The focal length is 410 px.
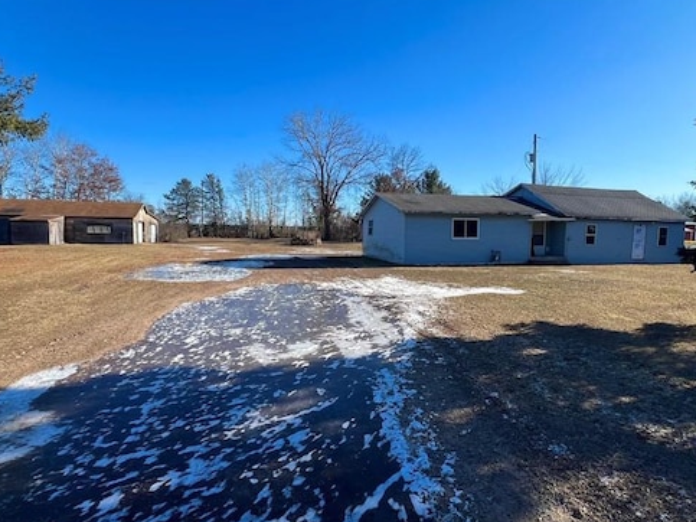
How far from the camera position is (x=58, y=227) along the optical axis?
3470 cm

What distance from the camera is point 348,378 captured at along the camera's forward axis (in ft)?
15.9

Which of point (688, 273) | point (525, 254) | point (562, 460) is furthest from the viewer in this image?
point (525, 254)

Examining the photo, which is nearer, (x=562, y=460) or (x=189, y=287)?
(x=562, y=460)

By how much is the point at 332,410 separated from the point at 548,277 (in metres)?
12.3

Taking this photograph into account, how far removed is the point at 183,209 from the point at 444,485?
6494cm

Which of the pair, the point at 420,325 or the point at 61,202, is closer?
the point at 420,325

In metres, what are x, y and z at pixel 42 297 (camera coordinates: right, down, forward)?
(-7.14, 0.86, 9.86)

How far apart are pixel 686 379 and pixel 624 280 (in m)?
10.5

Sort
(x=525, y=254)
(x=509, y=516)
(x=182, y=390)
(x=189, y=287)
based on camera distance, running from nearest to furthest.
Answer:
(x=509, y=516), (x=182, y=390), (x=189, y=287), (x=525, y=254)

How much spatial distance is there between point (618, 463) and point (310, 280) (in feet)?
35.1

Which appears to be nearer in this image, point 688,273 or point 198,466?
point 198,466

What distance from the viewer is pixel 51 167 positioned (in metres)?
43.0

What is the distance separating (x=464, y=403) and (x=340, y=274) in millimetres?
10720

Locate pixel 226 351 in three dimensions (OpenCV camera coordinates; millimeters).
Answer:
(-1737, 1299, 5979)

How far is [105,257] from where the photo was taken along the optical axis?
2101cm

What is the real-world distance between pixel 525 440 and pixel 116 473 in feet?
10.5

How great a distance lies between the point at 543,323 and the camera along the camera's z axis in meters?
7.26

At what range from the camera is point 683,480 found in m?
2.76

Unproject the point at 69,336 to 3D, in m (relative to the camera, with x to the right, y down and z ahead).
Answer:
(-4.47, 1.22, 6.77)

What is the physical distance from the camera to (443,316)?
7897mm

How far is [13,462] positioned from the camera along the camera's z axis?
3.32m

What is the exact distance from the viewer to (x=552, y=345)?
19.5 ft
